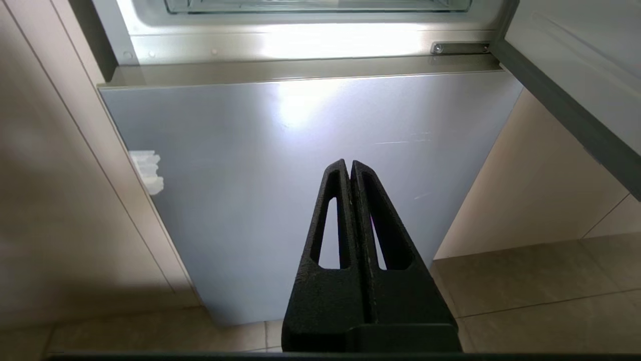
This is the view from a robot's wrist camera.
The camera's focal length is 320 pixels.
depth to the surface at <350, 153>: 54.1 cm
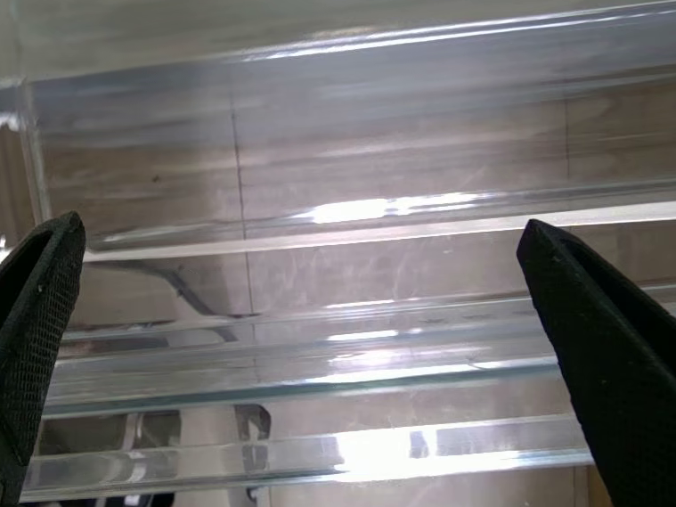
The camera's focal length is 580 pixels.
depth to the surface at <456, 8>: 29.6 cm
